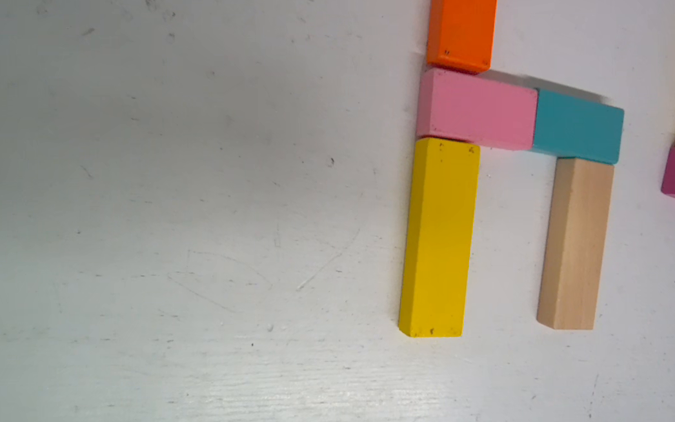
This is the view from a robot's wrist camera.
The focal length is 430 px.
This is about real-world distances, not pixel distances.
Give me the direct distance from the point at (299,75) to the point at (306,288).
9.0 cm.
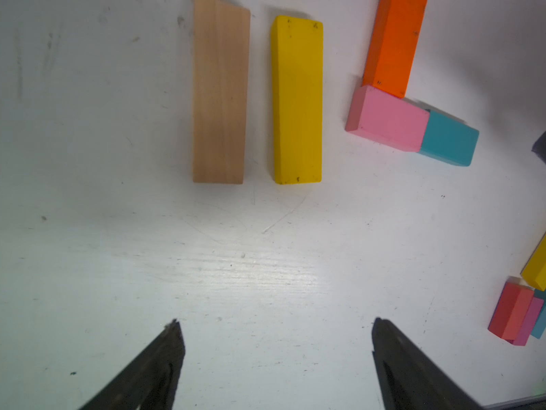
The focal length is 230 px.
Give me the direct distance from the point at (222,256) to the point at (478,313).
29.3 cm.
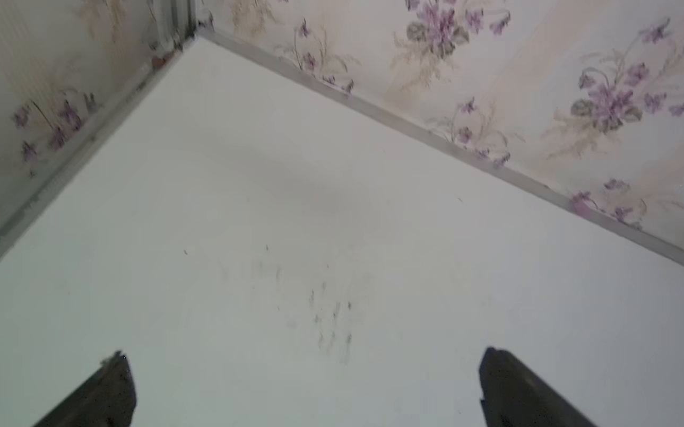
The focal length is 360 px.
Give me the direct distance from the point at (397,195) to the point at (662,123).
29.8 cm.
